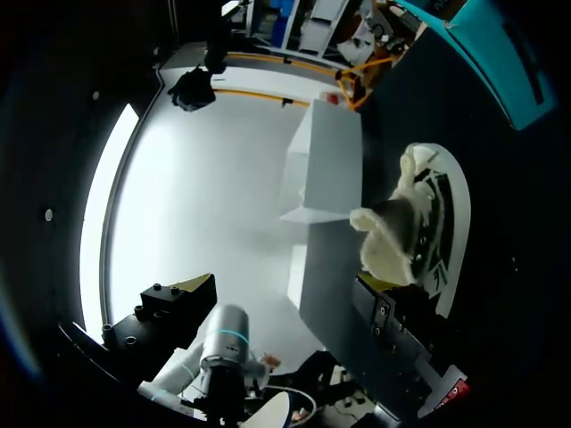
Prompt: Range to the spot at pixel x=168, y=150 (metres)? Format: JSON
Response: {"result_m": 1.540}

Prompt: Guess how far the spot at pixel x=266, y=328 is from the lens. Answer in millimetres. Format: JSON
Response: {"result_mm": 1485}

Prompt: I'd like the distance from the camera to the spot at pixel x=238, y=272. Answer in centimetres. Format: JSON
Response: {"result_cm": 152.5}

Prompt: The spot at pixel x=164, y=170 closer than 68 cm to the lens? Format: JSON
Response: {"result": false}

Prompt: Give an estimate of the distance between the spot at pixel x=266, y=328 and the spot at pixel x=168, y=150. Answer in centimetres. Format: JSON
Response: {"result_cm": 195.1}

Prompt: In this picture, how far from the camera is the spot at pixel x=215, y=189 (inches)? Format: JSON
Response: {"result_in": 62.5}

